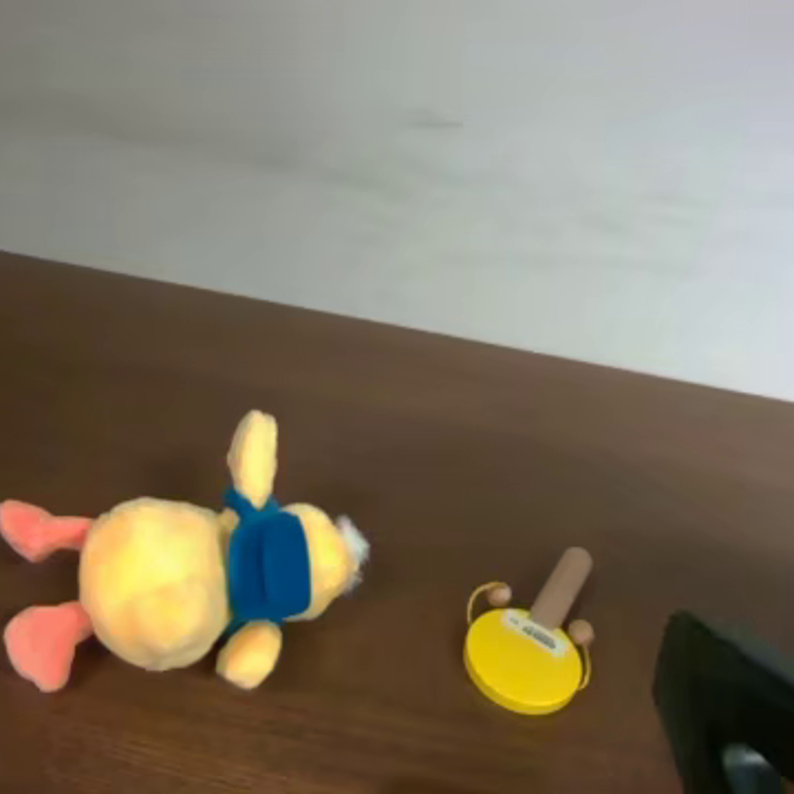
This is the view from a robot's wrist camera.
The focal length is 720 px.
Drawing a vertical divider line midway between the yellow plush toy located at column 197, row 574 and the yellow disc toy located at column 526, row 662, which side of it is the yellow plush toy located at column 197, row 574 on, right or left?
left
Should a gripper that must stay clear of the yellow disc toy located at column 526, row 662 avoid moving right from the yellow plush toy located at column 197, row 574, as seen by the camera?
yes
